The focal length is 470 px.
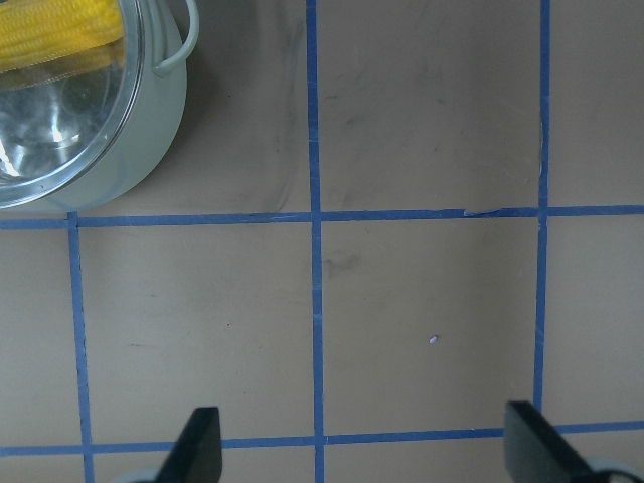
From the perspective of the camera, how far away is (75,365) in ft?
1.560

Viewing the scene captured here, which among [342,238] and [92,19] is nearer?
[92,19]

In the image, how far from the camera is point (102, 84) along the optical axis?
412mm

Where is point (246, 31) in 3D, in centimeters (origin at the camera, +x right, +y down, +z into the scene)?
(-8.0, -20.1, 45.1)

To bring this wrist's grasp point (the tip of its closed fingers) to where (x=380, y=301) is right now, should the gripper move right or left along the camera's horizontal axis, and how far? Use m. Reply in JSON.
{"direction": "right", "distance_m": 0.044}

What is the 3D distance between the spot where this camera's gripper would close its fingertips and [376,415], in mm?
360

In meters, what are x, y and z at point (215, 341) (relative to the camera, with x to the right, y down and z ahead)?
(-0.116, 0.106, 0.479)

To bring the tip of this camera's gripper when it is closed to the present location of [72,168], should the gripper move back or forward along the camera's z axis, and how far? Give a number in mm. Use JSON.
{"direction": "forward", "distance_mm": 173}

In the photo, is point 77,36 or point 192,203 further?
point 192,203

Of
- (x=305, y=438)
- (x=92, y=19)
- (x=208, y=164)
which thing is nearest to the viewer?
(x=92, y=19)

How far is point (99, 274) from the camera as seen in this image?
1.535 ft

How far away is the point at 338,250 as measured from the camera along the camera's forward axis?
475 mm

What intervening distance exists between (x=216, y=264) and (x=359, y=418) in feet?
0.726

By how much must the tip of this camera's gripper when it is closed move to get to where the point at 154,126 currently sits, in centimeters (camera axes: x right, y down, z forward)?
(-15.1, -15.1, 21.6)

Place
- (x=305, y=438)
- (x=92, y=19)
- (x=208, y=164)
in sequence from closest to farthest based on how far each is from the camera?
(x=92, y=19) < (x=208, y=164) < (x=305, y=438)

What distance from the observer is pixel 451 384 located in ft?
1.621

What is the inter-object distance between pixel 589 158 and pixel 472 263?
0.526 feet

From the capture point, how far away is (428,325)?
48.7 cm

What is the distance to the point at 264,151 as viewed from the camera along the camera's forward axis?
46.3 centimetres

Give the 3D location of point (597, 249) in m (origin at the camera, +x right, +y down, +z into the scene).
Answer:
(0.282, 0.011, 0.487)

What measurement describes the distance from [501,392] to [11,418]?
1.688 ft

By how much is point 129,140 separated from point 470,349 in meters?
0.383

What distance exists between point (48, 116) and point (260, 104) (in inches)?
7.43

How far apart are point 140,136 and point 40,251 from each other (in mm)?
196

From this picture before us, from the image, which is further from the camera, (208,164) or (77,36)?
(208,164)

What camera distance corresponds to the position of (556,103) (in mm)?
470

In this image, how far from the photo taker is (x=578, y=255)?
48.6 centimetres
